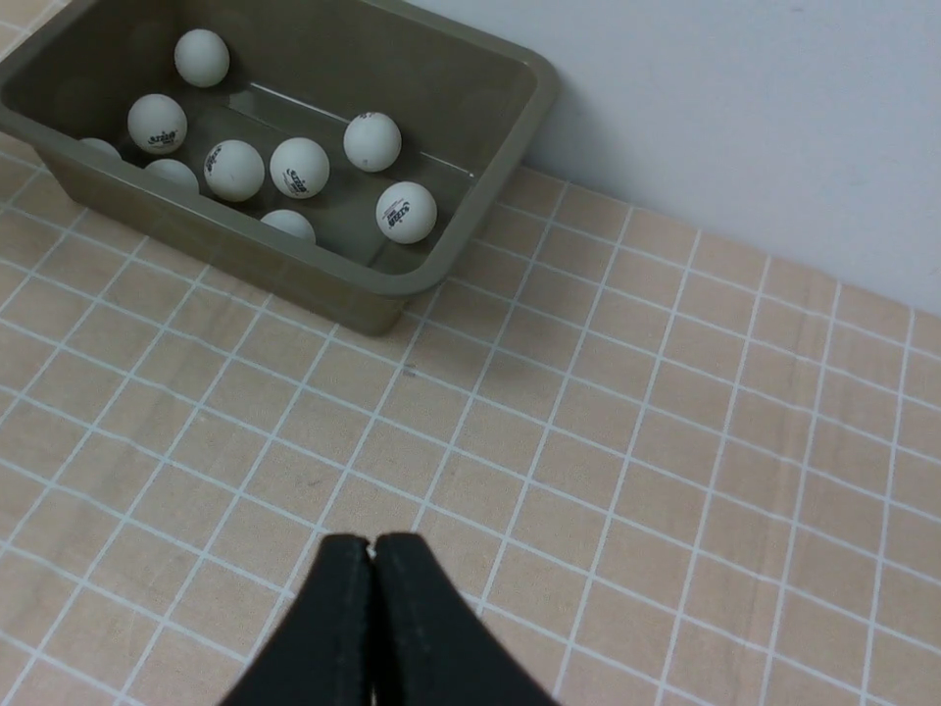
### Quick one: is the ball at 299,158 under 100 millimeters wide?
Yep.

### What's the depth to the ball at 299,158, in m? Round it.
~0.58 meters.

